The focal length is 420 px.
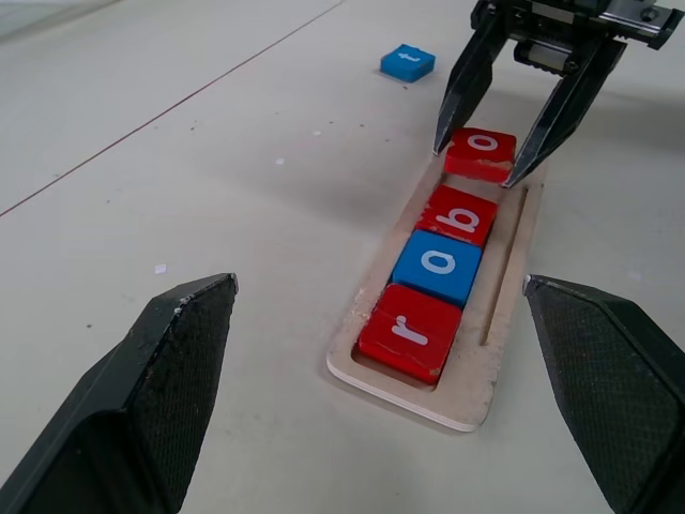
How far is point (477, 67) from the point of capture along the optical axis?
0.211 meters

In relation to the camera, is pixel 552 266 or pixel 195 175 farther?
pixel 195 175

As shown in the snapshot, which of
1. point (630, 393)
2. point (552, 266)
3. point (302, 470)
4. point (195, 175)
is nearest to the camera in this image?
point (630, 393)

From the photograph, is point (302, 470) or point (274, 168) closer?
point (302, 470)

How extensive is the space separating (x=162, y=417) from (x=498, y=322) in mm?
135

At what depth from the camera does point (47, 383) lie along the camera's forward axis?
0.153 meters

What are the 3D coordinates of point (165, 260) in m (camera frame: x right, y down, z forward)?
(-0.081, 0.000, 0.193)

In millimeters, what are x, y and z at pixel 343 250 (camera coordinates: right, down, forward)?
(0, -5, 201)

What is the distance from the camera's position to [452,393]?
0.147m

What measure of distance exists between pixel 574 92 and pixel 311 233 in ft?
0.435

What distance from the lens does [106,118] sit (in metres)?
0.274

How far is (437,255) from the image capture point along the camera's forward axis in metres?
0.182

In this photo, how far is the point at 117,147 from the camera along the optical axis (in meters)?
0.253

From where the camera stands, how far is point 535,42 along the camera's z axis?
20.4 cm

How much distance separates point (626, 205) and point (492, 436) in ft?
0.504

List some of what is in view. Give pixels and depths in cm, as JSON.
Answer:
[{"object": "wooden tray", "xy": [471, 403], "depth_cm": 14.5}]

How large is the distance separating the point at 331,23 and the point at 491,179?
0.912 ft

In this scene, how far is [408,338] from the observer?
15.5 centimetres
